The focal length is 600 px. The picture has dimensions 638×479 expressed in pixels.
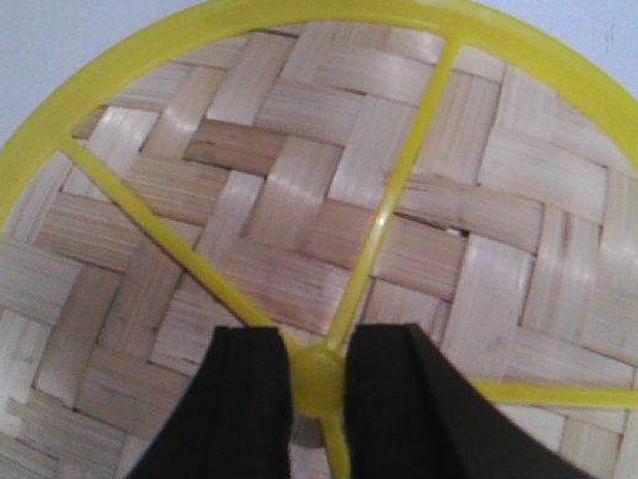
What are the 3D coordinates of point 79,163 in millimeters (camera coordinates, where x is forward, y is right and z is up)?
(163, -65, 21)

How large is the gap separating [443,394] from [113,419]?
87mm

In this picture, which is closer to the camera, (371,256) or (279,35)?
(371,256)

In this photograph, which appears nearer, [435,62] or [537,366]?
[537,366]

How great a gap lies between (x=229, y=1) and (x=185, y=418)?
0.129 m

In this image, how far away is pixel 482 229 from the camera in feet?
0.490

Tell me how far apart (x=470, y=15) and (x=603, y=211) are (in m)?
0.065

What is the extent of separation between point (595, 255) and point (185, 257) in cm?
10.2

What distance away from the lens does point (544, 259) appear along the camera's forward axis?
149mm

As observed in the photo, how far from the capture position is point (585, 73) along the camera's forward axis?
16.7 centimetres

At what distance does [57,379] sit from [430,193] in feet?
0.332

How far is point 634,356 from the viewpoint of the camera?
0.482 ft

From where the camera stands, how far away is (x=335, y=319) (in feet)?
0.465

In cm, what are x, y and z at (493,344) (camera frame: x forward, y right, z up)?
(14.3, 4.1, -2.4)

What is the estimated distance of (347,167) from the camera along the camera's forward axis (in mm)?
154

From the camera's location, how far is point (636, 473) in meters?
0.141

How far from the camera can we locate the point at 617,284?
15.1 centimetres

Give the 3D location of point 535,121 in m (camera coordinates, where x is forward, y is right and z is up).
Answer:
(0.162, 0.058, 0.032)

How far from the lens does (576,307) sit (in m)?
0.147

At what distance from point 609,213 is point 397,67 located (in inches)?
2.66
